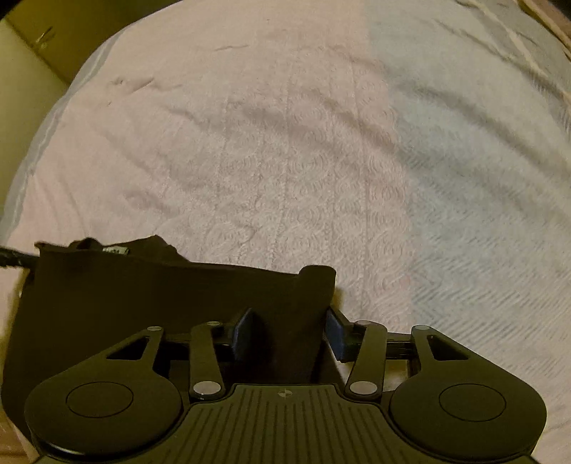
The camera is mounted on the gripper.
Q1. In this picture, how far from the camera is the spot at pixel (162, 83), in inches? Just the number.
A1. 14.4

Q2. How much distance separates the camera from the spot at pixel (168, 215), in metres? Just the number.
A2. 0.244

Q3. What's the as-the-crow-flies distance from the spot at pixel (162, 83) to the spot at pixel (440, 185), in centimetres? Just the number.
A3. 44.9

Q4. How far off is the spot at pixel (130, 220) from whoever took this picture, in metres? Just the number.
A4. 0.261

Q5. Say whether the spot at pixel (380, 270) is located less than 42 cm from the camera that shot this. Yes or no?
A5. yes

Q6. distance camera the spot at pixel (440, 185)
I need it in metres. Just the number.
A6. 0.176

